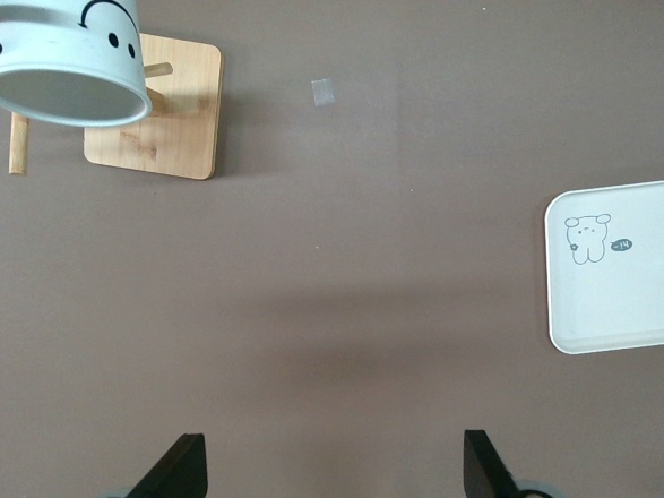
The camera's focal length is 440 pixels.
gripper advance to level with the white cup ... 11.2 cm.
TCP aim correction toward the white cup ... Left 16.6 cm, up 18.1 cm.
